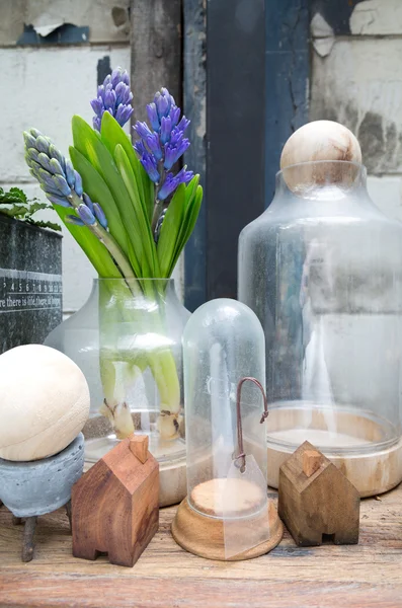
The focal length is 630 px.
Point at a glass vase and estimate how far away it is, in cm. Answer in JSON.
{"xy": [130, 364], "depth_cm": 48.2}
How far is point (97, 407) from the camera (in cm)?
50.2
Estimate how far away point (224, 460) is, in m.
0.45
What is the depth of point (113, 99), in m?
0.49
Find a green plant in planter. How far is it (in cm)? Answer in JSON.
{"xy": [125, 217], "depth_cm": 48.3}
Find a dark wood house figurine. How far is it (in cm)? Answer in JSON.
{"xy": [116, 504], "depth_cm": 38.7}
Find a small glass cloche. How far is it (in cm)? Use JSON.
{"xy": [225, 437], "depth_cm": 45.2}
